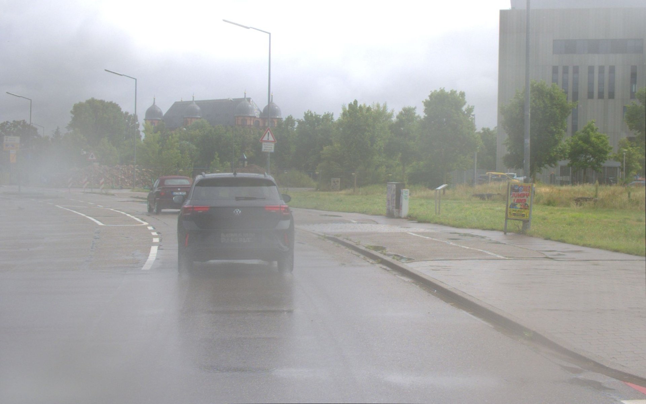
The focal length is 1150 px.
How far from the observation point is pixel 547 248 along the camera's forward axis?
21.8 metres

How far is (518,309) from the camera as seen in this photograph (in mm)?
12646

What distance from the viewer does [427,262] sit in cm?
1868

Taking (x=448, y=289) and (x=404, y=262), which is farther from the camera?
(x=404, y=262)

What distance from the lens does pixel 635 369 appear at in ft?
30.0

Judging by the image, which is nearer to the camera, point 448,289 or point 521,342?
point 521,342

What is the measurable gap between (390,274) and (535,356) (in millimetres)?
7877

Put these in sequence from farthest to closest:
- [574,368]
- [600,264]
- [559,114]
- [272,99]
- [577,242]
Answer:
[559,114]
[272,99]
[577,242]
[600,264]
[574,368]

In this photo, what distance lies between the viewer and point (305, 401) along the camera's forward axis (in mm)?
7750

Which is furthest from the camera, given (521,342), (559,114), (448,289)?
(559,114)

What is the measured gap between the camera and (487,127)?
73122 mm

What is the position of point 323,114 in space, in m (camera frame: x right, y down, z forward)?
(0.13, -4.02, 56.04)

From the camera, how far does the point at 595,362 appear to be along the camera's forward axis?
9454 mm

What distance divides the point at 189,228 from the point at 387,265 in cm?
432

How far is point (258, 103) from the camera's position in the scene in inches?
2223

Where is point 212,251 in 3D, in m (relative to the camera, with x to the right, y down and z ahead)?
(-1.55, 0.77, 16.53)

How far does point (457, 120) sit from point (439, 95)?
2095mm

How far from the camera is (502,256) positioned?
65.6 ft

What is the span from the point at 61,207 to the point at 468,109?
84.6ft

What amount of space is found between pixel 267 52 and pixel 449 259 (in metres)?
38.0

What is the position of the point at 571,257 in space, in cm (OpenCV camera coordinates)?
(444, 104, 2036)

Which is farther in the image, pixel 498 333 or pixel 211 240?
pixel 211 240

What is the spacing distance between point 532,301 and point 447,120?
60583 mm
